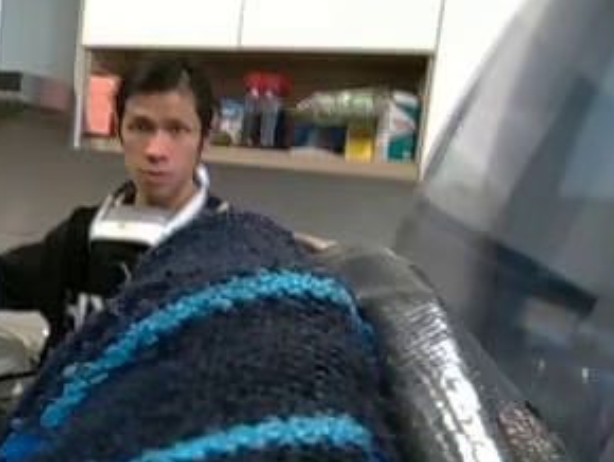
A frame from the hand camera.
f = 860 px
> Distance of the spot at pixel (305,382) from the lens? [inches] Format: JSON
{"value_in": 2.5}
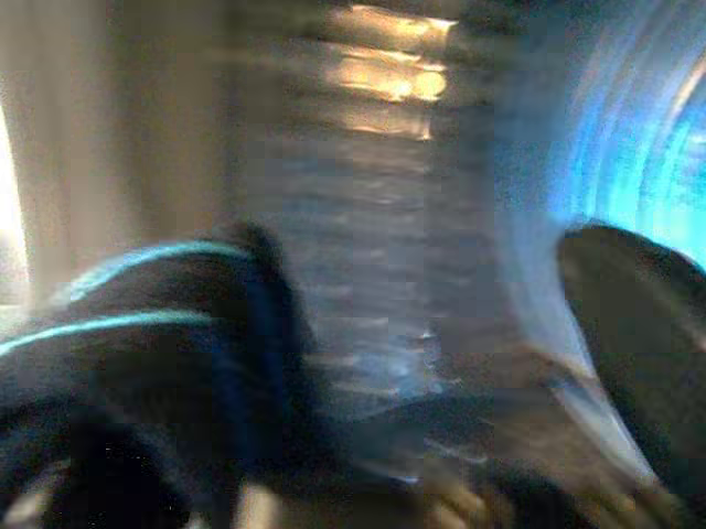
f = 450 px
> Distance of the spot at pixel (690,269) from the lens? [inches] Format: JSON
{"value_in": 2.9}
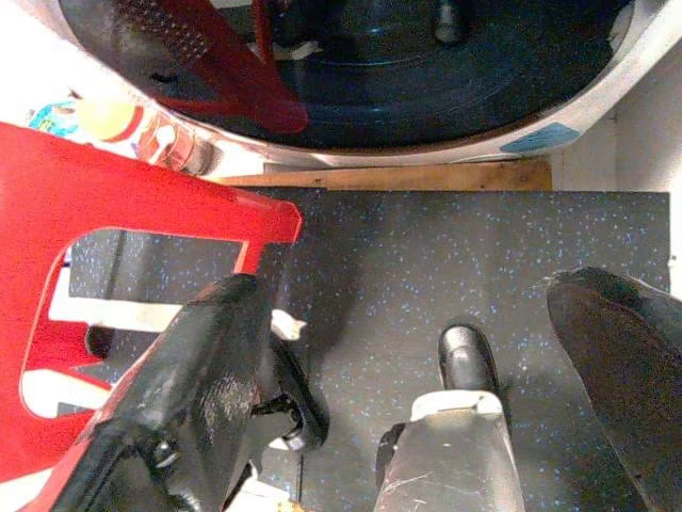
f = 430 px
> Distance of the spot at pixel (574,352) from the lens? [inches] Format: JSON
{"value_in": 3.6}
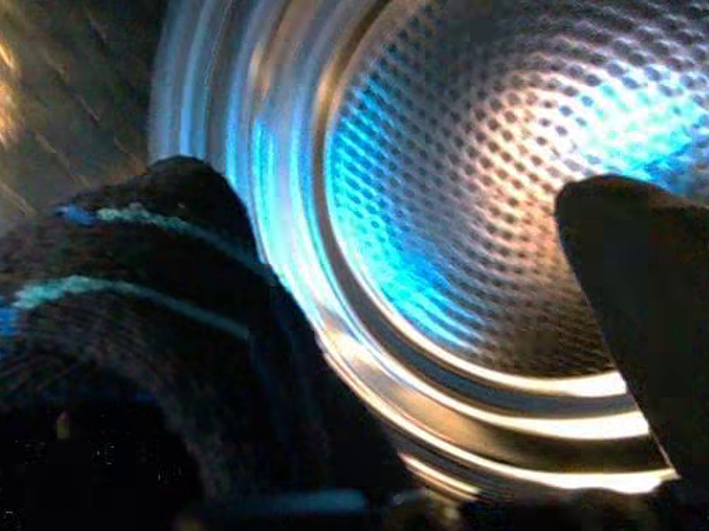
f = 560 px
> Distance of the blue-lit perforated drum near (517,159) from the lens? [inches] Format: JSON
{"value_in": 16.2}
